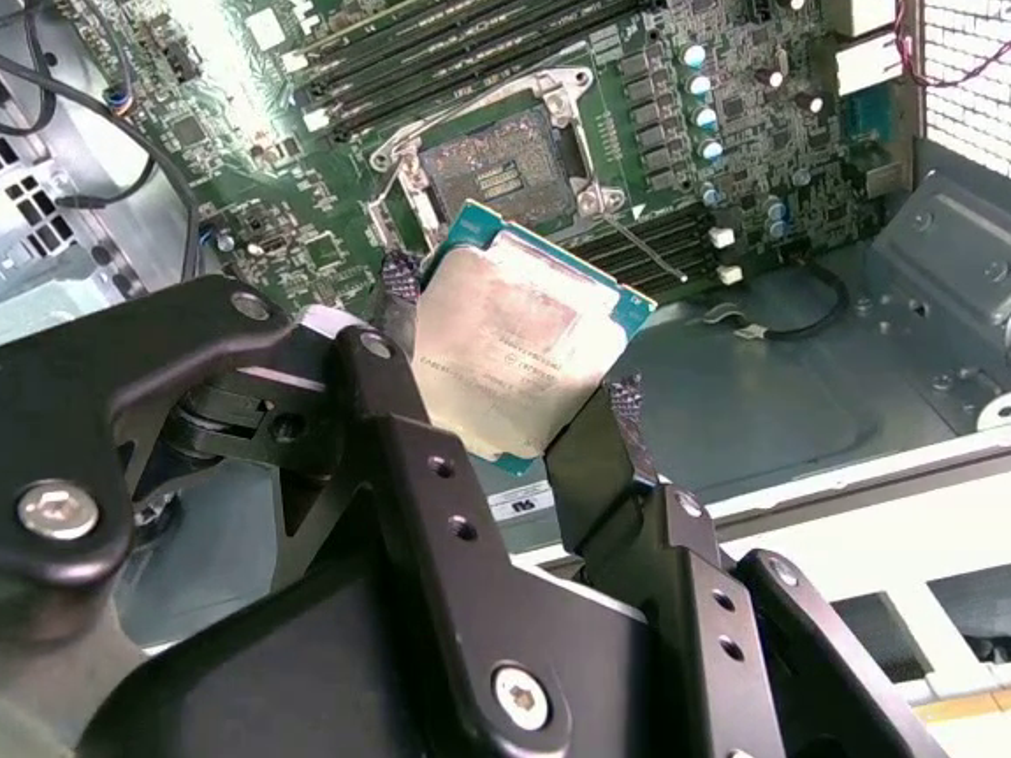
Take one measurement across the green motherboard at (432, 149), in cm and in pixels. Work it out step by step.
Physical size ≈ 31.5 cm
Endpoints: (167, 149), (883, 149)
Size in pixels = 883 − 167 = 716 px
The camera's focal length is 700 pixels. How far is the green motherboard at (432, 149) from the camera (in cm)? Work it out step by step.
Depth = focal length × physical size ÷ size in pixels = 700 × 31.5 ÷ 716 = 30.8 cm
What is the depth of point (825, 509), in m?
0.231
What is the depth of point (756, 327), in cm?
31.4
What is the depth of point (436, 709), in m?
0.062
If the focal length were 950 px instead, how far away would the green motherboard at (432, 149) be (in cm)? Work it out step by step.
Depth = focal length × physical size ÷ size in pixels = 950 × 31.5 ÷ 716 = 41.8 cm
